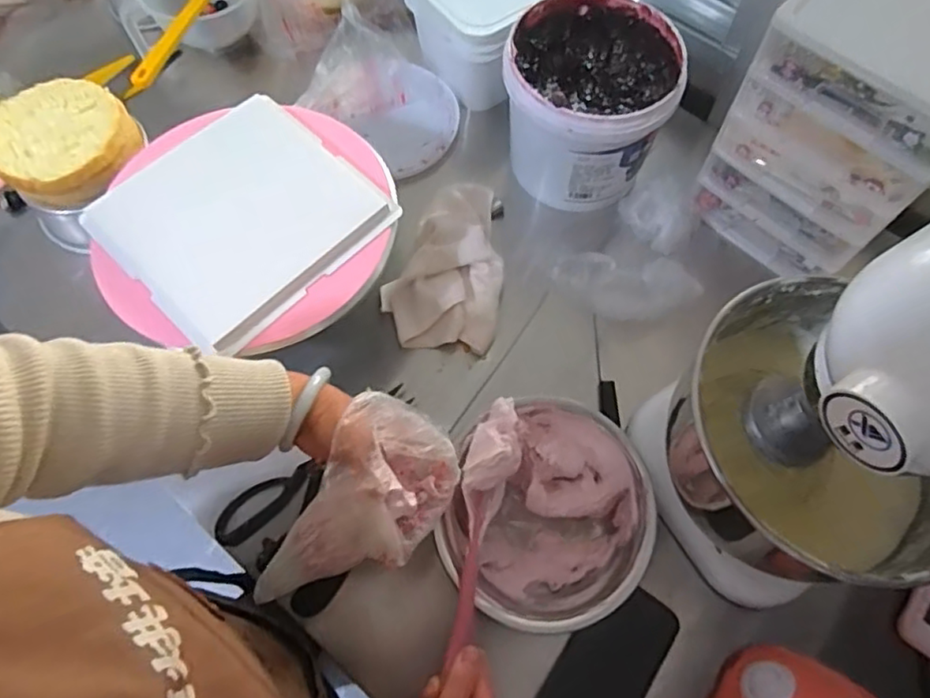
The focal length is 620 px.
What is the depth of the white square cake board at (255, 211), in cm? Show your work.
Opposite edges: (316, 130), (130, 327)
Actual size ≈ 27.6 cm
Apparent size = sqrt((316 - 130)^2 + (327 - 130)^2) = 271 px
Distance = focal length * actual size / apparent size = 620 * 27.6 / 271 = 63.1 cm
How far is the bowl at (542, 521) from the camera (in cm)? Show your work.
Opposite edges: (616, 426), (494, 621)
Actual size ≈ 22.2 cm
Apparent size = sqrt((616 - 494)^2 + (621 - 426)^2) = 230 px
Distance = focal length * actual size / apparent size = 620 * 22.2 / 230 = 59.8 cm
